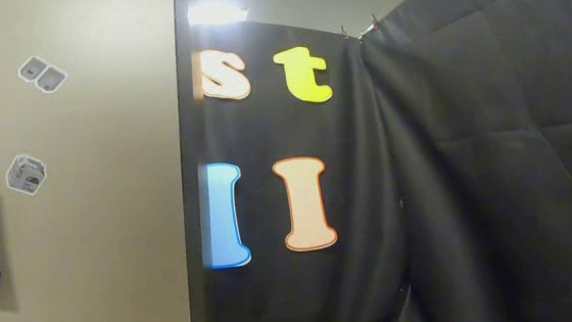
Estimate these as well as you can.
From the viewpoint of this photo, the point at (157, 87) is 31 centimeters away.
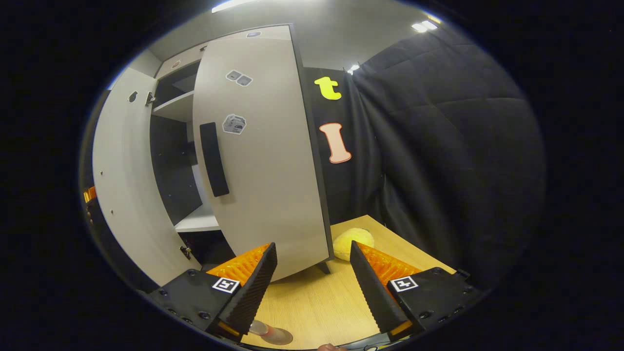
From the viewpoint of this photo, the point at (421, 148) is 69 centimeters away.
